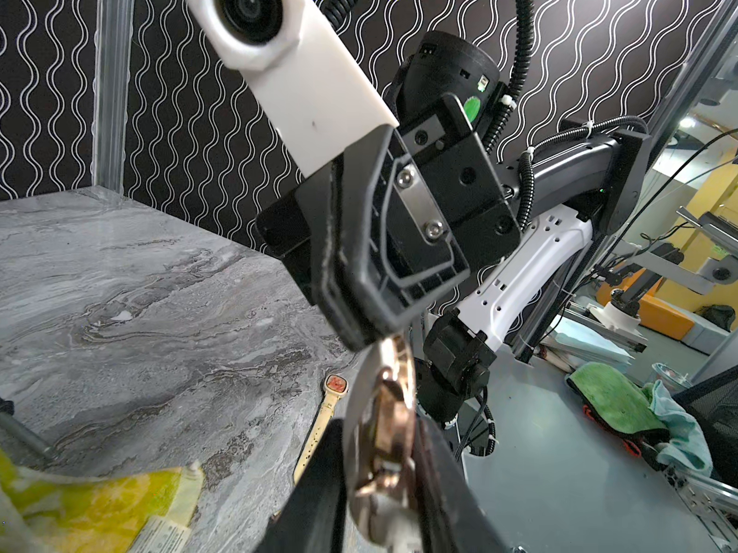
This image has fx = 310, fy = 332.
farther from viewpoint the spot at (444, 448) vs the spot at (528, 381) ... The spot at (528, 381).
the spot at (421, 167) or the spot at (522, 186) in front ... The spot at (421, 167).
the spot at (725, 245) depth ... 18.2 in.
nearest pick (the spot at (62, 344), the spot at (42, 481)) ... The spot at (42, 481).
